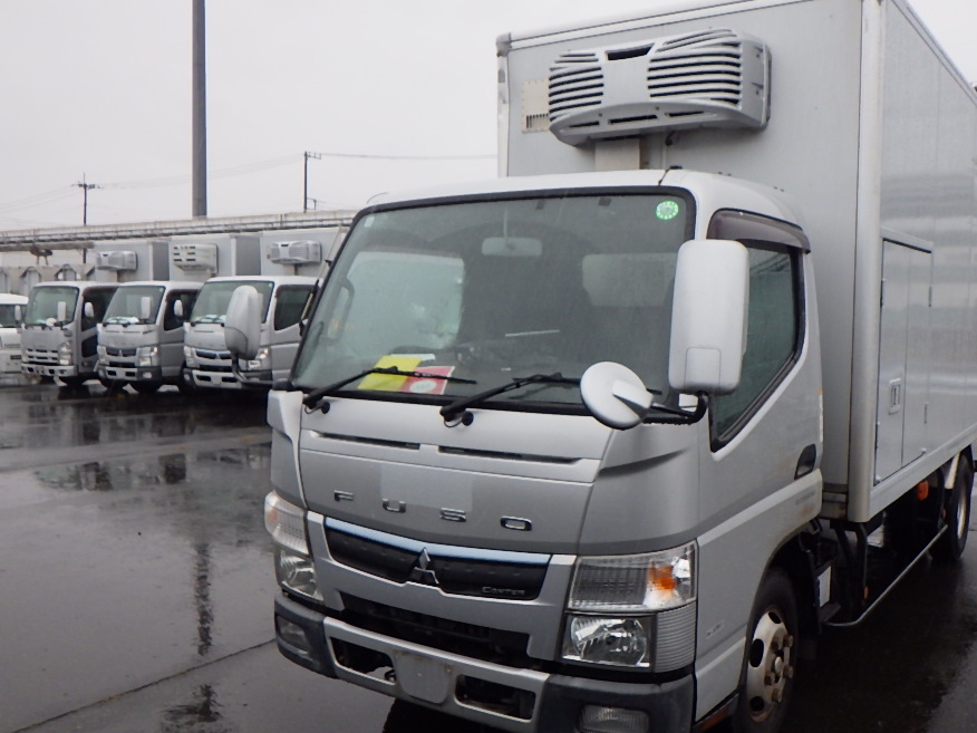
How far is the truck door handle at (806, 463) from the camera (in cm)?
341.9
